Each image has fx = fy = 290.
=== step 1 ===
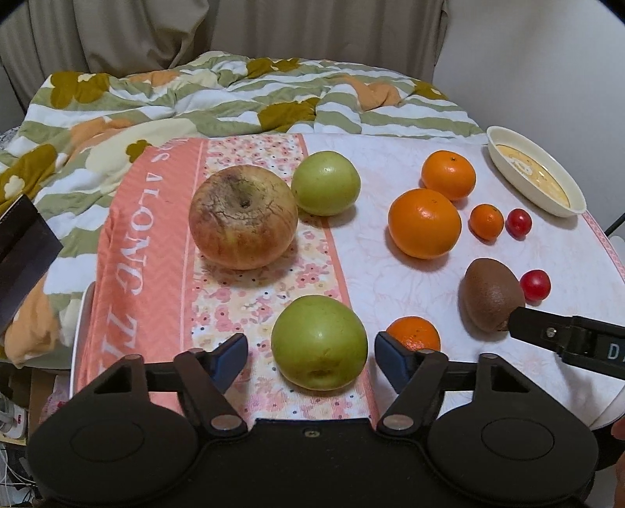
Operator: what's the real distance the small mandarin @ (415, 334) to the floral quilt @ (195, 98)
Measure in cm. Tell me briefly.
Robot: Best guess: 86 cm.
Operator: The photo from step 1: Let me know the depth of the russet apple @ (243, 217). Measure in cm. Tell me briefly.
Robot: Approximately 16 cm.
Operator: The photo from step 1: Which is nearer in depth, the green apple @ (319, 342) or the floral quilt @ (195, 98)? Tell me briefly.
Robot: It's the green apple.
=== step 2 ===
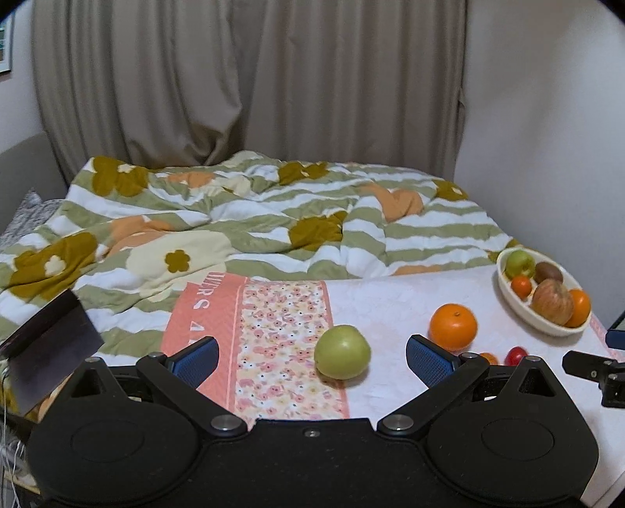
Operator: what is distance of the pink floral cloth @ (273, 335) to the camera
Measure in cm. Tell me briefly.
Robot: Roughly 32 cm.
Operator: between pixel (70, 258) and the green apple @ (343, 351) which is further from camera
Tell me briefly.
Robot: I'd go with pixel (70, 258).
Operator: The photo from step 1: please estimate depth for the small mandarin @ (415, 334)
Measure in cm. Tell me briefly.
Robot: Roughly 16 cm from the viewpoint.
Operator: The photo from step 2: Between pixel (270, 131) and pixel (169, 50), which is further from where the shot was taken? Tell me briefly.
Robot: Looks like pixel (270, 131).
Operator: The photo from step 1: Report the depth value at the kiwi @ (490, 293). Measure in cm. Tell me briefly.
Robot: Estimated at 18 cm.
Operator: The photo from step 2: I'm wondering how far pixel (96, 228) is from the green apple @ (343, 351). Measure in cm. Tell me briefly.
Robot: The distance is about 85 cm.
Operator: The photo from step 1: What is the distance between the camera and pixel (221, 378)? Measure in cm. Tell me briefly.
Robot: Maybe 12 cm.
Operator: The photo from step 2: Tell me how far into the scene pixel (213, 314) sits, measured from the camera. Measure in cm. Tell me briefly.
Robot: Maybe 33 cm.
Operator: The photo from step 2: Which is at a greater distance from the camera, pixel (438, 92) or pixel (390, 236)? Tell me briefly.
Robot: Pixel (438, 92), by depth.
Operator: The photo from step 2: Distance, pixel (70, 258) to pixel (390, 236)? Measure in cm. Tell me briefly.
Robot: roughly 97 cm
